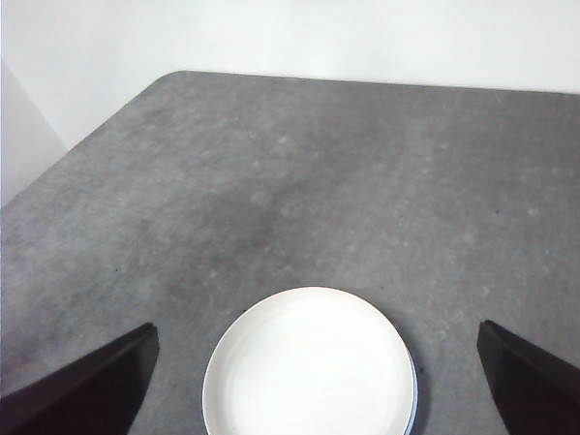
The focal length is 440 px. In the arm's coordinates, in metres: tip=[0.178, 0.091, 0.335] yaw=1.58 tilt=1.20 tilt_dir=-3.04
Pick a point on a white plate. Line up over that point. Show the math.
White plate: at (311, 385)
Where the gripper would land: below the image
Error right in the image ≈ -0.078 m
Error up in the image ≈ 0.147 m
Image right, in the arm's axes = (cos(yaw), sin(yaw)) = (cos(1.58), sin(1.58)) = (-0.009, 1.000)
Image up, in the arm's axes = (-sin(yaw), cos(yaw)) = (-1.000, -0.009)
Move = error right × image right + error up × image up = -0.078 × (-0.009, 1.000) + 0.147 × (-1.000, -0.009) = (-0.146, -0.079) m
Target = tip + move = (0.178, 0.091) + (-0.146, -0.079) = (0.032, 0.012) m
Length of the move = √((-0.146)² + (-0.079)²) = 0.166 m
Already lined up (within 0.02 m)? 0.166 ≥ 0.02, so no
